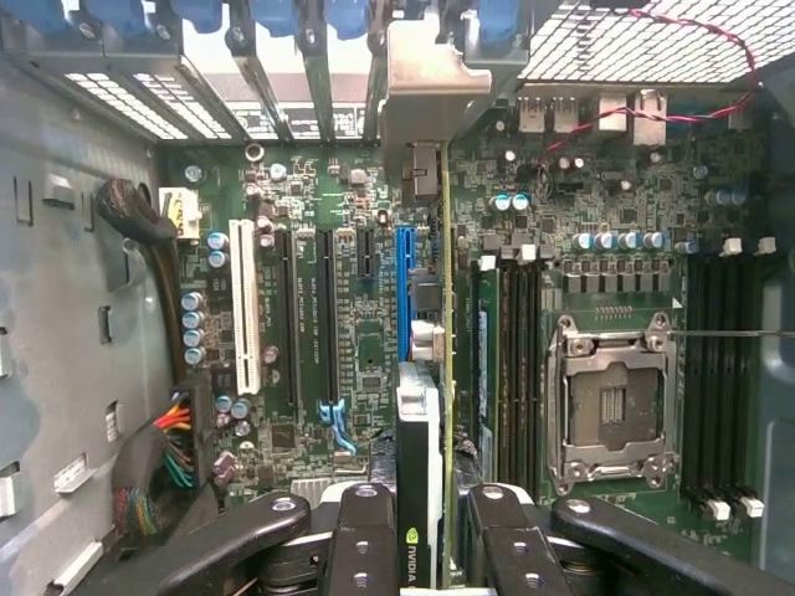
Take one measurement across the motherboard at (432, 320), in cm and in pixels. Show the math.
Actual span ~ 31.5 cm
Endpoints: (181, 303), (755, 344)
Span in the image = sqrt((755 - 181)**2 + (344 - 303)**2) = 575 px
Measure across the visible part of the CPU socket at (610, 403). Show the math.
Actual span ~ 8.4 cm
Endpoints: (610, 332), (612, 479)
Span in the image = sqrt((612 - 610)**2 + (479 - 332)**2) = 147 px
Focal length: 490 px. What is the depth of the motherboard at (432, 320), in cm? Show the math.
Depth = focal length * actual span / span in the image = 490 * 31.5 / 575 = 26.8 cm
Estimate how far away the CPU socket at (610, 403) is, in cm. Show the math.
Depth = focal length * actual span / span in the image = 490 * 8.4 / 147 = 28.0 cm
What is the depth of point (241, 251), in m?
0.238
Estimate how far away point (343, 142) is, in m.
0.246
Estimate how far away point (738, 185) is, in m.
0.272
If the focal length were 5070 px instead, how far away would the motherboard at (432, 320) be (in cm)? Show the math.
Depth = focal length * actual span / span in the image = 5070 * 31.5 / 575 = 277.7 cm
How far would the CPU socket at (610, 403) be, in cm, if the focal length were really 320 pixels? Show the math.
Depth = focal length * actual span / span in the image = 320 * 8.4 / 147 = 18.3 cm
